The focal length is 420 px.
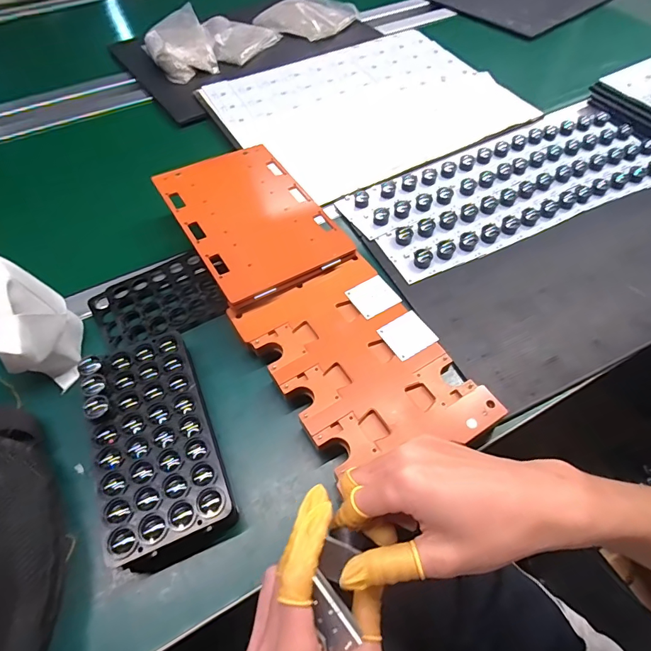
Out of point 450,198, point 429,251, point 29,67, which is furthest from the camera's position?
point 29,67

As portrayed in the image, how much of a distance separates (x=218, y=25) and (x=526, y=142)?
0.65 meters

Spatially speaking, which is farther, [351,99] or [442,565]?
[351,99]

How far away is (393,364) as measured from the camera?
1.369 feet

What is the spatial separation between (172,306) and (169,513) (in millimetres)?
235

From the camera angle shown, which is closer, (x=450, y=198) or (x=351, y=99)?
(x=450, y=198)

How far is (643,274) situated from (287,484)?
48.6 cm

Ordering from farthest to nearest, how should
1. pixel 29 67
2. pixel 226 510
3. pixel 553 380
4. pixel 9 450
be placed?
pixel 29 67
pixel 553 380
pixel 9 450
pixel 226 510

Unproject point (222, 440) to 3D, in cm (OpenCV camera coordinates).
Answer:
(-10.1, 11.2, 41.0)

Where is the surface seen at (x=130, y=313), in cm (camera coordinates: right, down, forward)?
(-22.4, -1.3, 48.2)

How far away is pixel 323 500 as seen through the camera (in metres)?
0.28

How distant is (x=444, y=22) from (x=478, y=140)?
49.7cm

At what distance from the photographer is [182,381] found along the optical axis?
407 millimetres

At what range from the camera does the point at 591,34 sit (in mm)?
1096

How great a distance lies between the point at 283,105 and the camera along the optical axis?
0.72 metres

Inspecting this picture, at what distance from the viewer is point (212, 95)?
2.388ft

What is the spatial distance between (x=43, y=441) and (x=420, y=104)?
2.348ft

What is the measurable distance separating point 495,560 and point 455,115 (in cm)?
67.2

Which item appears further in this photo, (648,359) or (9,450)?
(648,359)

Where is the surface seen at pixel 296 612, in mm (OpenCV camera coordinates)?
(-16, 158, 231)

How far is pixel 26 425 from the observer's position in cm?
40.1

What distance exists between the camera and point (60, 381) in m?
0.45

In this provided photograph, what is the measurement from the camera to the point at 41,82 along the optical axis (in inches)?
72.03
